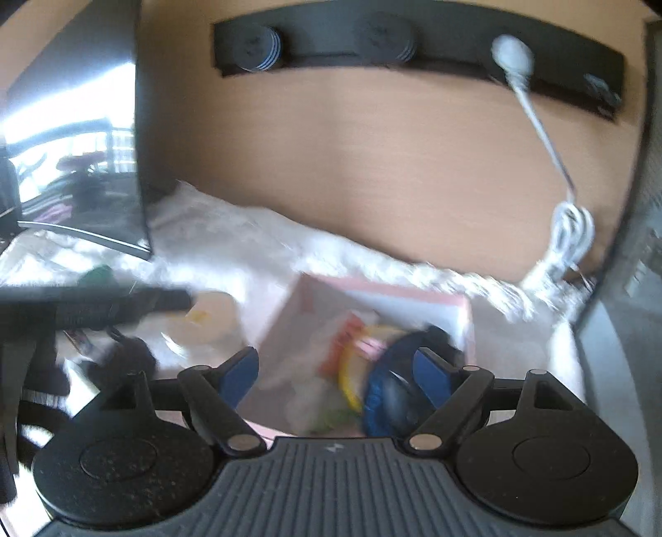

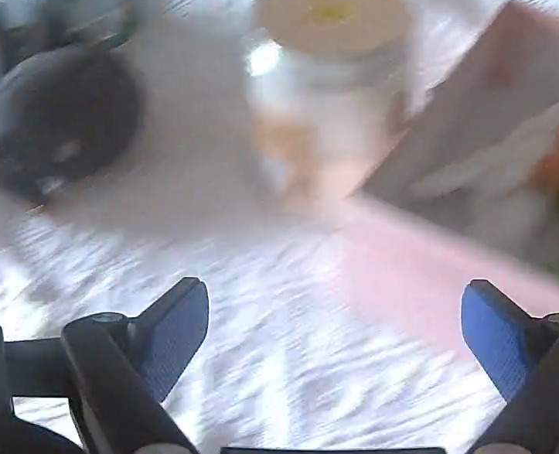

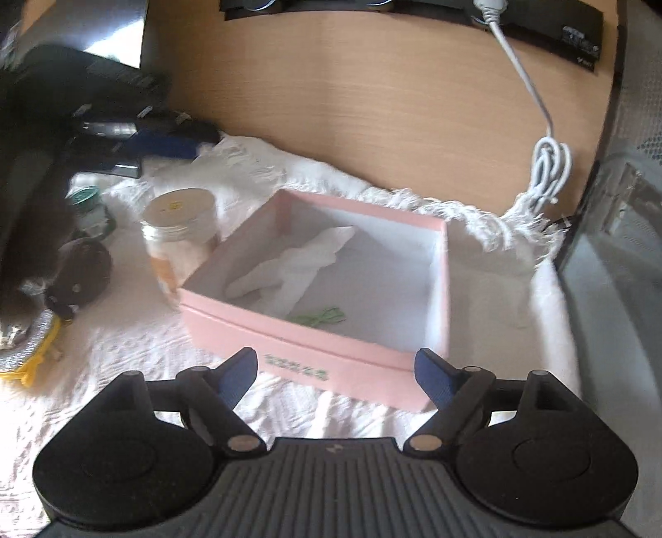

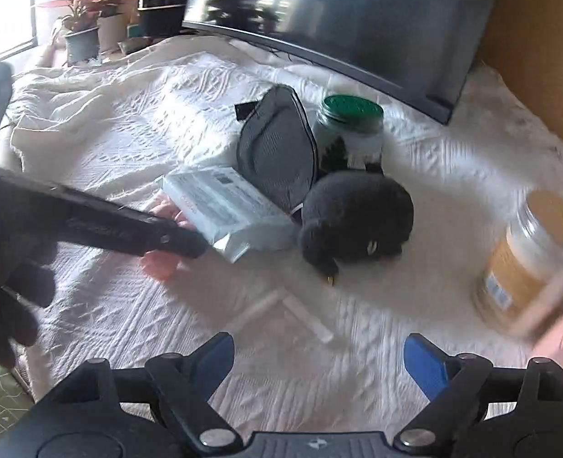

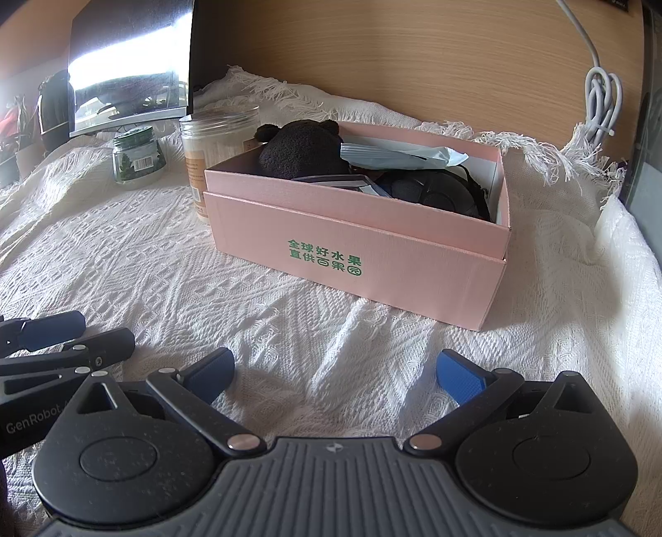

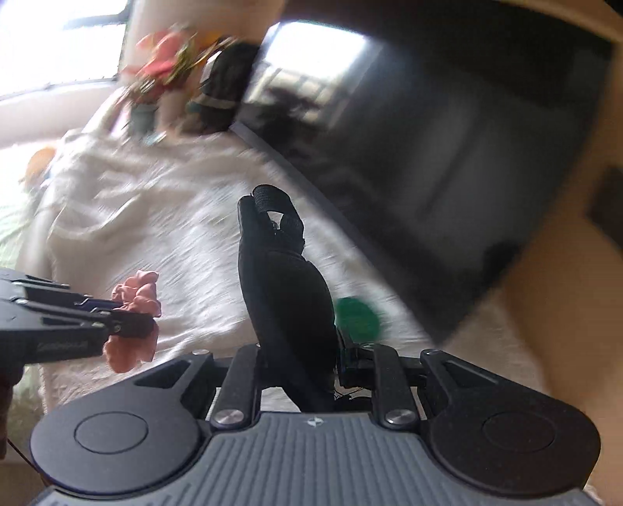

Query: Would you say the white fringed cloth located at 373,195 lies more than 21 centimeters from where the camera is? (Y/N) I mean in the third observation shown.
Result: Y
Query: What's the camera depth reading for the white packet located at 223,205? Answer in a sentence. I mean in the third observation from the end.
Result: The white packet located at 223,205 lies at roughly 26.2 centimeters from the camera.
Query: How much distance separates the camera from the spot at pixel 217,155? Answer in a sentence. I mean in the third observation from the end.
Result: The depth at the spot at pixel 217,155 is 35.7 centimeters.
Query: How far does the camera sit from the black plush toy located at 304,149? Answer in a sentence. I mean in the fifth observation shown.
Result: From the lens, the black plush toy located at 304,149 is about 20.9 centimeters away.
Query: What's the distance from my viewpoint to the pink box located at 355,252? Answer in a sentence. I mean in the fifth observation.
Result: The range from the camera to the pink box located at 355,252 is 17.3 centimeters.
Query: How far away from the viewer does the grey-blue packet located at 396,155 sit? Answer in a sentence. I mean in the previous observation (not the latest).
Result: The distance between the lens and the grey-blue packet located at 396,155 is 20.3 centimeters.
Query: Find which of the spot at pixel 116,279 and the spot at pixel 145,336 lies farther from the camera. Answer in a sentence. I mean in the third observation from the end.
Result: Between the spot at pixel 116,279 and the spot at pixel 145,336, the more distant from the lens is the spot at pixel 116,279.
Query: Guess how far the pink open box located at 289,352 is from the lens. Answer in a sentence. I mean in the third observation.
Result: The camera is separated from the pink open box located at 289,352 by 21.4 centimeters.
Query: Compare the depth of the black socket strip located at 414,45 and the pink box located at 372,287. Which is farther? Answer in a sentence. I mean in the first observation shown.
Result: Of the black socket strip located at 414,45 and the pink box located at 372,287, the more distant from the viewpoint is the pink box.
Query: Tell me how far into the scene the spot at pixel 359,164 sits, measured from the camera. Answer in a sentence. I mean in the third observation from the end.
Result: The camera is separated from the spot at pixel 359,164 by 34.2 centimeters.
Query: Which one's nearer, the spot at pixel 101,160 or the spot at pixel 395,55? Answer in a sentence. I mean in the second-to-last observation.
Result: Of the spot at pixel 101,160 and the spot at pixel 395,55, the lower depth value goes to the spot at pixel 395,55.
